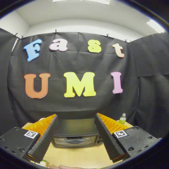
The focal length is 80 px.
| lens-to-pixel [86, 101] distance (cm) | 81 |
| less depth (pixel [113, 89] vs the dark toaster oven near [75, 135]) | dark toaster oven near [75, 135] |
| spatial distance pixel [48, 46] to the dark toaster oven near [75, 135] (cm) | 107 |
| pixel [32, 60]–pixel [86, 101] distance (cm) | 87 |
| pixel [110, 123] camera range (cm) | 10 |
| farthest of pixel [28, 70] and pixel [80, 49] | pixel [80, 49] |
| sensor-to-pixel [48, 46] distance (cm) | 77 |
